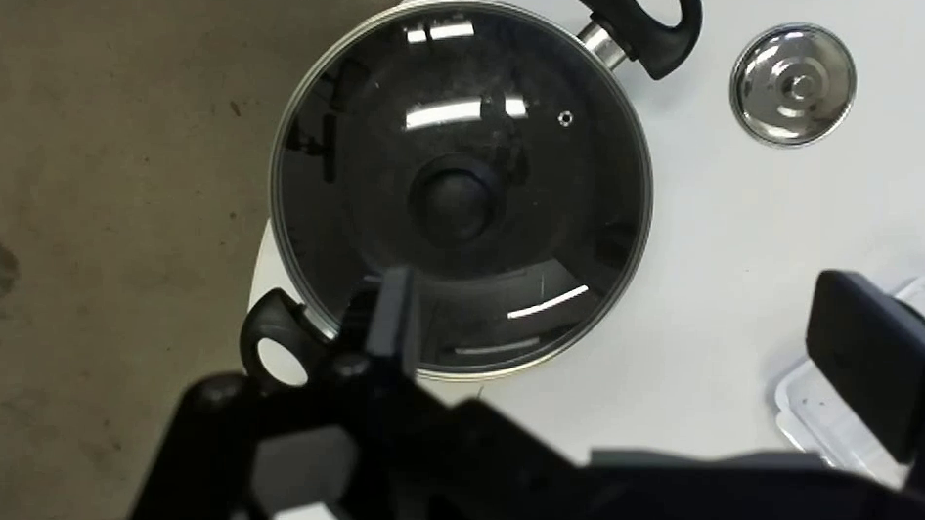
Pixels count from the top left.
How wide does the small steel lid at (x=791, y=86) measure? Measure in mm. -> Best guess: 91 mm.
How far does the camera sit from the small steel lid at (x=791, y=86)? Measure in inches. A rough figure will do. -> I'd say 21 in.
